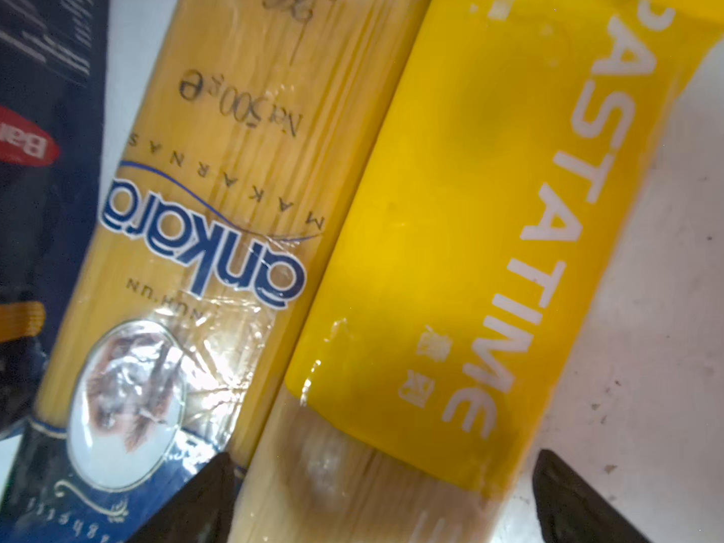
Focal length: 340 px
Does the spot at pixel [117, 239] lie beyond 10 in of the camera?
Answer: no
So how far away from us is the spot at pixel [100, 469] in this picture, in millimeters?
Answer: It's 121 mm away.
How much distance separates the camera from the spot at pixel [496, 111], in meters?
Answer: About 0.098 m.
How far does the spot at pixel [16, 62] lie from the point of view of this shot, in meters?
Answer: Somewhere near 0.122 m.
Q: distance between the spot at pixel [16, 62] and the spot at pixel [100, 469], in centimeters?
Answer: About 13.2 cm.
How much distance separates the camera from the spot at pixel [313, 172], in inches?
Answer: The depth is 4.5 in.
